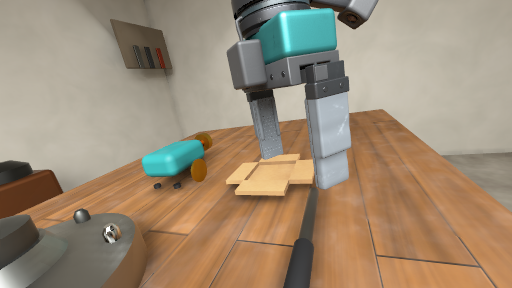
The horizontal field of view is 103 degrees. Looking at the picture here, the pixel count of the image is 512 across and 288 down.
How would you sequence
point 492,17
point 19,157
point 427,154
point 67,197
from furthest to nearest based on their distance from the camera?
point 492,17 → point 19,157 → point 67,197 → point 427,154

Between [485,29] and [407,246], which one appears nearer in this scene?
[407,246]

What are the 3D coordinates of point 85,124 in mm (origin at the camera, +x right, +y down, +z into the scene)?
(-1563, -179, 1897)

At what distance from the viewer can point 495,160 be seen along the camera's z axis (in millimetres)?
1774

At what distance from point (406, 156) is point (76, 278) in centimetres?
52.1

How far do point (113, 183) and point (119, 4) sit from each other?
8.610ft

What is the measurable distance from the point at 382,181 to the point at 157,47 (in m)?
2.741

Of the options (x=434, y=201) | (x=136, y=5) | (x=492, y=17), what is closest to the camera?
(x=434, y=201)

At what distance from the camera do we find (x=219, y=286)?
0.211 metres

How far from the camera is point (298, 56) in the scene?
0.147 meters

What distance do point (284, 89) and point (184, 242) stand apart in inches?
88.24

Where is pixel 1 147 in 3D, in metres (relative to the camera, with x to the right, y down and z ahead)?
(-1.743, 0.024, 1.417)

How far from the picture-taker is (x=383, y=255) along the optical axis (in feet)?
0.686

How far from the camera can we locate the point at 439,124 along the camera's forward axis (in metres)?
1.966

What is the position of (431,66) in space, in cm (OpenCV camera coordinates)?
(157.1, -69.4, 185.2)

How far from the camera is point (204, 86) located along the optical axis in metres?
2.688

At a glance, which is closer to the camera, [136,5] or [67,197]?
[67,197]

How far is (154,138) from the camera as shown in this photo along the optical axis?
2587 mm

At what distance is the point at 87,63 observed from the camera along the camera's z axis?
1952 mm

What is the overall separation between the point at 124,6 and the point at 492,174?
385.2cm

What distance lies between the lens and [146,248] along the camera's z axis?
287 millimetres

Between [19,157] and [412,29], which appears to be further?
[412,29]

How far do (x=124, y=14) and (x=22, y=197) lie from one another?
2152mm
